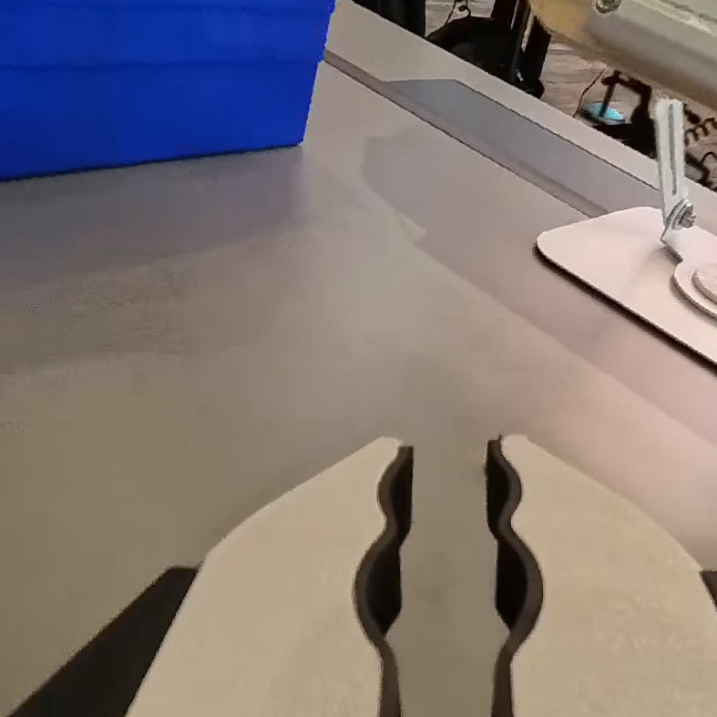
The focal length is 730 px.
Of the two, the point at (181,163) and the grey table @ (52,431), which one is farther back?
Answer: point at (181,163)
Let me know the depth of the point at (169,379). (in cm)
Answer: 29
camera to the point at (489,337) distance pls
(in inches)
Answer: 14
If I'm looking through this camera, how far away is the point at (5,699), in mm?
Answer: 178
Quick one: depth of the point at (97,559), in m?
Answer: 0.22
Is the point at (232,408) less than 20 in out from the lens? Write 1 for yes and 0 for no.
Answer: 1
